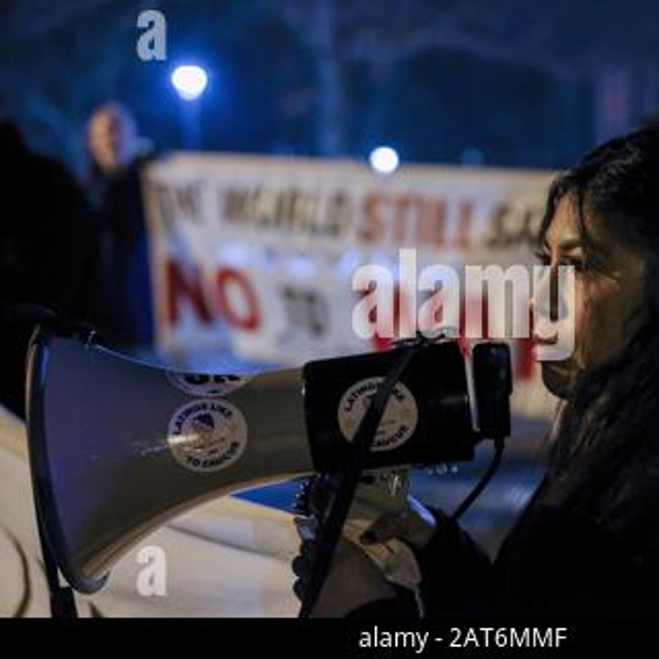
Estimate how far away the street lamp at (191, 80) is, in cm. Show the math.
Opposite edges: (170, 81), (207, 81)
Actual size ≈ 17.9 cm
Size in pixels = 207 - 170 = 37 px
Focal length ≈ 1500 px
Depth = focal length × actual size / size in pixels = 1500 × 17.9 / 37 = 725.7 cm
